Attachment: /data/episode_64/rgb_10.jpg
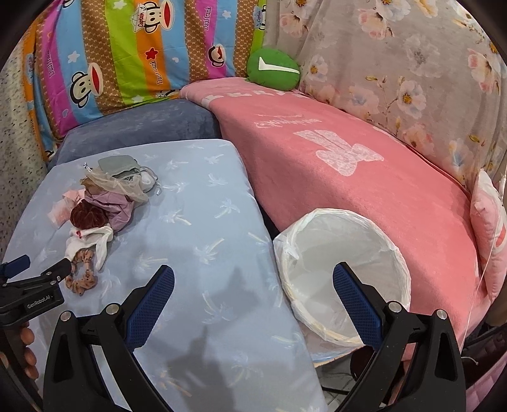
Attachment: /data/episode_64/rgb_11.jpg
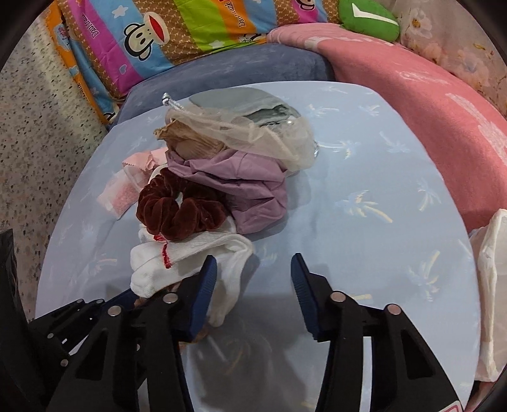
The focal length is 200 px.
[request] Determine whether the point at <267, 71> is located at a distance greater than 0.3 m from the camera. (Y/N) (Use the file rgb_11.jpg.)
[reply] Y
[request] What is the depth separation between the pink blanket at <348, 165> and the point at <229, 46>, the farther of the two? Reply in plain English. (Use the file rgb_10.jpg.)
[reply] 0.396 m more distance.
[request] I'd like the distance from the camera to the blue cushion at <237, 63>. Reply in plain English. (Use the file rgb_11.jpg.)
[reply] That's 0.504 m.
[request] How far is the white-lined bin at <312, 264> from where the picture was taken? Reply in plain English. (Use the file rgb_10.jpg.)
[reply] Somewhere near 0.456 m.
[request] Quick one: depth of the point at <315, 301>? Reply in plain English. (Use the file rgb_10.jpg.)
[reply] Maybe 0.431 m.
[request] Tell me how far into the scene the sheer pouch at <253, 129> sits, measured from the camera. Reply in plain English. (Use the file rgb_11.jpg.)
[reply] The camera is 0.122 m from the sheer pouch at <253, 129>.
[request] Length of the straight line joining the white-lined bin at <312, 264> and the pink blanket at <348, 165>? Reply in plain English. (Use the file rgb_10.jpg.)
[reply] 0.264 m
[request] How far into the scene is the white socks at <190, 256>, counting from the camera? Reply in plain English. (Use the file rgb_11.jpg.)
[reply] 0.127 m or so.
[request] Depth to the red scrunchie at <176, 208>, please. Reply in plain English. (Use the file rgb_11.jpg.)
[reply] Maybe 0.132 m.
